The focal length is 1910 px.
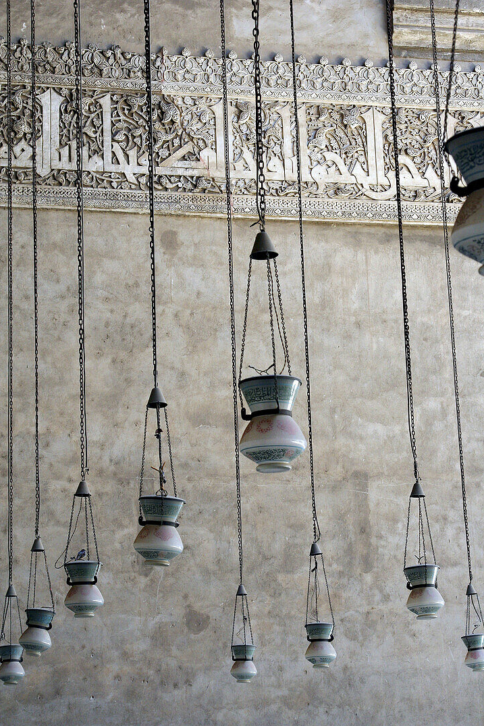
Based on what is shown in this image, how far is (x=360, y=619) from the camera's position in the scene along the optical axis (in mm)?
12310

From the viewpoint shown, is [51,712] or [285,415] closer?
[285,415]

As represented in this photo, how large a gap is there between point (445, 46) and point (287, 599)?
4.58 meters

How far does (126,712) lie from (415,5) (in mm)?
5699

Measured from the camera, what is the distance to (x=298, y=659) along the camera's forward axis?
1211 cm

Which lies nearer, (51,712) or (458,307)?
(51,712)

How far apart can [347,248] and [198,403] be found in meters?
1.72

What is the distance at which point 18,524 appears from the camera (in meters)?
11.9

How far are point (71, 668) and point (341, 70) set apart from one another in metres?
5.02

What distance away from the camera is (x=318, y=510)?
12597 millimetres

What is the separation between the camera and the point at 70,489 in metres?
12.2

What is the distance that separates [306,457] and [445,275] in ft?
6.11

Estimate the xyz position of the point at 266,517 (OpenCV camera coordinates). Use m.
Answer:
(0.16, 1.01, 12.48)

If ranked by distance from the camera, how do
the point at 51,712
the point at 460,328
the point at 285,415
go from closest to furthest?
1. the point at 285,415
2. the point at 51,712
3. the point at 460,328

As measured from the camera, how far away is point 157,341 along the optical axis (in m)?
12.7

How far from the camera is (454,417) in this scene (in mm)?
13235

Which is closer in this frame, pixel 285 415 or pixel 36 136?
pixel 285 415

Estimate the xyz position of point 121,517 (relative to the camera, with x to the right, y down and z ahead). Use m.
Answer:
(-0.77, 0.99, 12.16)

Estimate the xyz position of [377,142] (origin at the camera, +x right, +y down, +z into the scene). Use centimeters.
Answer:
(100, -163, 1409)

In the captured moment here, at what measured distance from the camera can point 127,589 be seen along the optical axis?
12.0m

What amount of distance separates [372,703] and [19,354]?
3.20 meters

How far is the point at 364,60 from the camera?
1416cm

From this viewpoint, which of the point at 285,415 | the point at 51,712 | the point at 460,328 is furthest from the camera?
the point at 460,328
